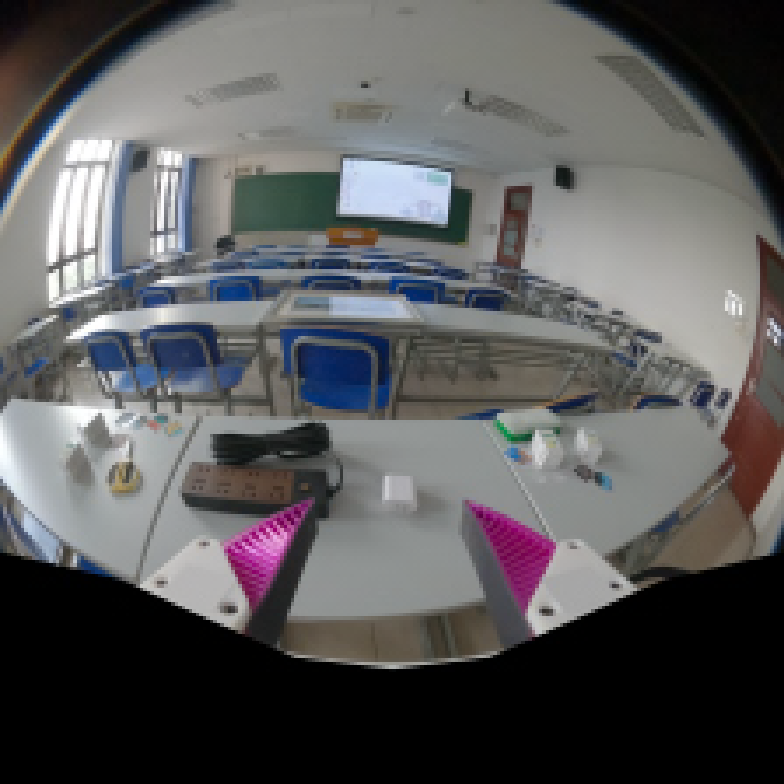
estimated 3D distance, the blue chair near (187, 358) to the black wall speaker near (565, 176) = 220 in.
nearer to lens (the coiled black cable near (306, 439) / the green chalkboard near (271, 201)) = The coiled black cable.
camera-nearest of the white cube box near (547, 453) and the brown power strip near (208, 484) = The brown power strip.
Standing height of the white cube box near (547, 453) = 2 in.
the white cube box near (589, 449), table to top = 2 in.
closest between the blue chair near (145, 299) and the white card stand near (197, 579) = The white card stand.
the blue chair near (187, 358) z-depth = 40 in.
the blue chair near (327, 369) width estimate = 15 in.
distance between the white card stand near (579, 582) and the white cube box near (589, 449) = 23 in.
